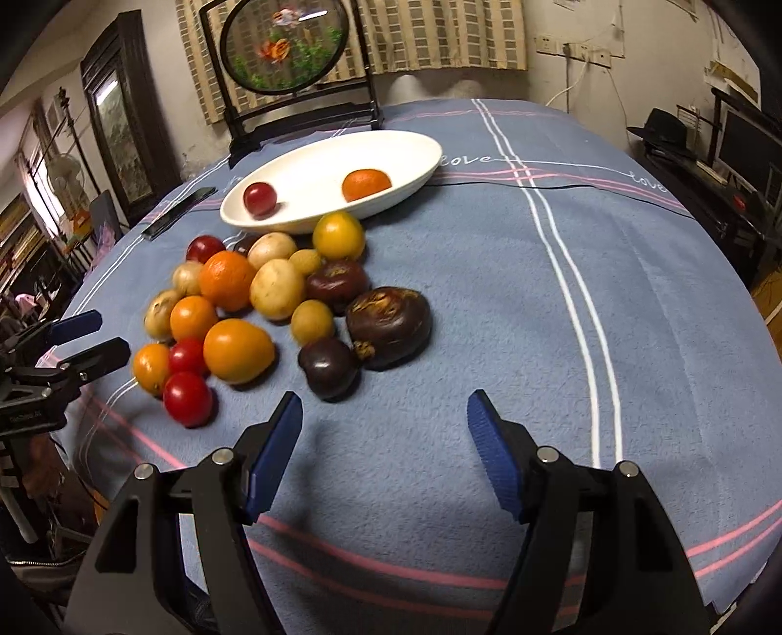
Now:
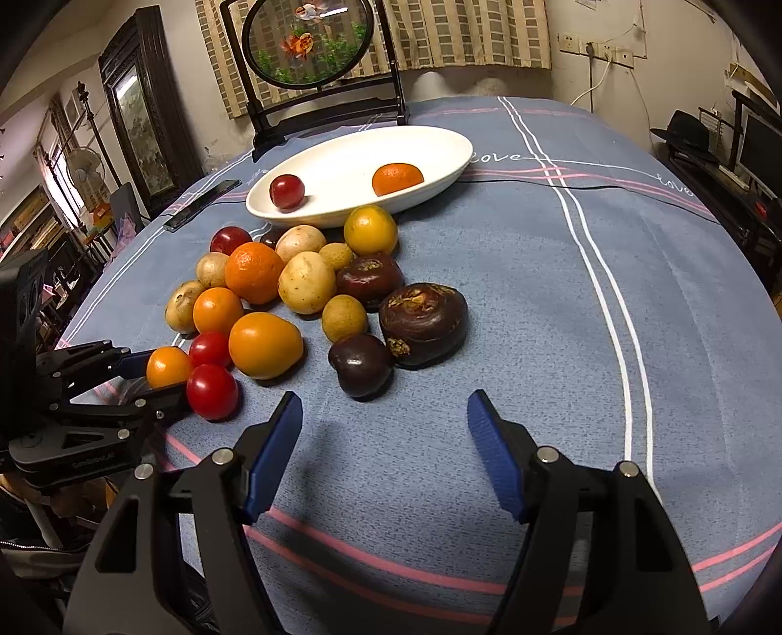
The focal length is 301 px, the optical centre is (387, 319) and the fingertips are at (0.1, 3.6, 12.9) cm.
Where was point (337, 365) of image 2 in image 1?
[306, 368]
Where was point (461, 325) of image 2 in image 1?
[423, 326]
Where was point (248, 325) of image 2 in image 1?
[222, 332]
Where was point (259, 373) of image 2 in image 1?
[233, 378]
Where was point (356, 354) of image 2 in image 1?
[323, 357]
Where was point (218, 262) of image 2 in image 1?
[193, 270]
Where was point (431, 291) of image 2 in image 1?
[394, 295]
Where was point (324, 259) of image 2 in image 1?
[294, 266]
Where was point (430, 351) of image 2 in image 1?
[395, 353]
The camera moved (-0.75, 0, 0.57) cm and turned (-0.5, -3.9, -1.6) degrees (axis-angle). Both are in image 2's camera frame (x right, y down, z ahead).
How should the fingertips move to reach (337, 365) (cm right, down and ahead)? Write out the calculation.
Match in image 1: (306, 368)
Lens distortion: too large to triangulate
Estimated depth: about 13.8 cm
Right of the camera = (x - centre x) * depth / focal length = (337 - 387) * 13.8 / 301 = -2.3 cm
Down from the camera = (y - centre y) * depth / focal length = (365 - 319) * 13.8 / 301 = 2.1 cm
From the fingertips = (right, down, depth) - fingertips = (-2.3, 2.1, 13.8) - (0.1, 3.6, 12.9) = (-2.4, -1.5, 0.9) cm
Between the fingers? maybe
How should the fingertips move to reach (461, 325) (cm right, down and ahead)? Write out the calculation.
Match in image 1: (423, 326)
Lens distortion: too large to triangulate
Estimated depth: about 14.0 cm
Right of the camera = (x - centre x) * depth / focal length = (461 - 387) * 14.0 / 301 = 3.4 cm
Down from the camera = (y - centre y) * depth / focal length = (325 - 319) * 14.0 / 301 = 0.3 cm
From the fingertips = (right, down, depth) - fingertips = (3.4, 0.3, 14.0) - (0.1, 3.6, 12.9) = (3.3, -3.3, 1.1) cm
Between the fingers? no
